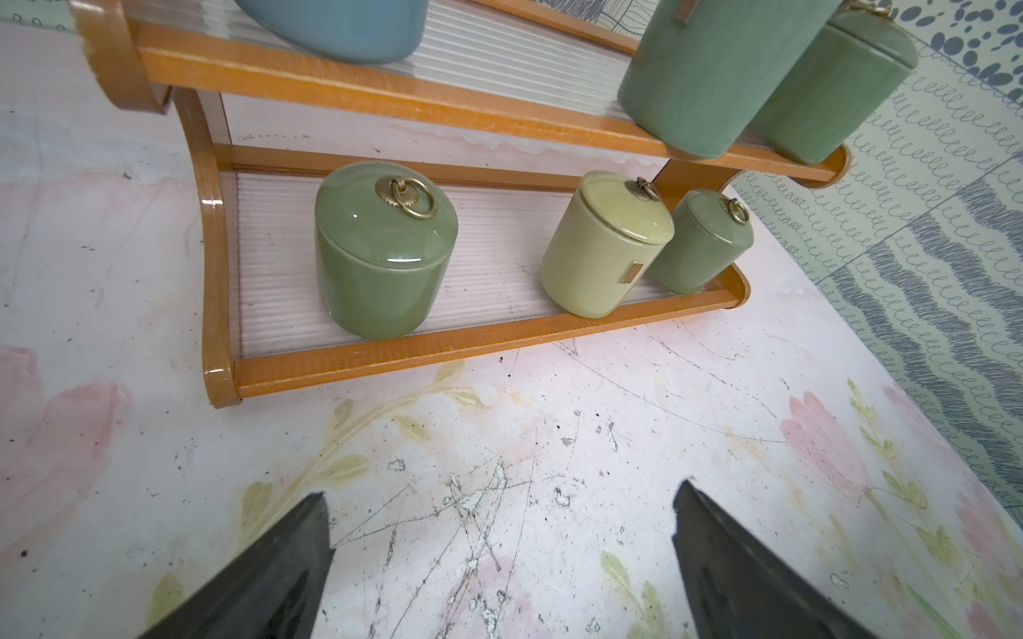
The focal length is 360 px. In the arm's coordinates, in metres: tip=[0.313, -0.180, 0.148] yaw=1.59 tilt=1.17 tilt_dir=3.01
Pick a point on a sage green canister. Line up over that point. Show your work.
Sage green canister: at (385, 214)
Where the gripper would land: (418, 567)
Error right in the picture ≈ -0.054 m
Error up in the picture ≈ 0.127 m
Picture right, in the arm's axes = (cos(yaw), sin(yaw)) = (cos(1.59), sin(1.59)) = (-0.019, 1.000)
Picture up, in the arm's axes = (-sin(yaw), cos(yaw)) = (-1.000, -0.019)
Move = error right × picture right + error up × picture up = -0.054 × (-0.019, 1.000) + 0.127 × (-1.000, -0.019) = (-0.126, -0.056) m
Goal = tip + move = (0.313, -0.180) + (-0.126, -0.056) = (0.187, -0.236) m
Length of the move = √((-0.126)² + (-0.056)²) = 0.138 m
Lined up before the move (within 0.02 m)? 0.138 ≥ 0.02, so no
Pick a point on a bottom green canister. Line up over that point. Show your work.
Bottom green canister: at (712, 238)
Where the gripper would land: (418, 567)
Error right in the picture ≈ 0.213 m
Error up in the picture ≈ 0.231 m
Picture right, in the arm's axes = (cos(yaw), sin(yaw)) = (cos(1.59), sin(1.59)) = (-0.019, 1.000)
Picture up, in the arm's axes = (-sin(yaw), cos(yaw)) = (-1.000, -0.019)
Move = error right × picture right + error up × picture up = 0.213 × (-0.019, 1.000) + 0.231 × (-1.000, -0.019) = (-0.235, 0.209) m
Goal = tip + move = (0.313, -0.180) + (-0.235, 0.209) = (0.078, 0.029) m
Length of the move = √((-0.235)² + 0.209²) = 0.314 m
Lined up before the move (within 0.02 m)? 0.314 ≥ 0.02, so no
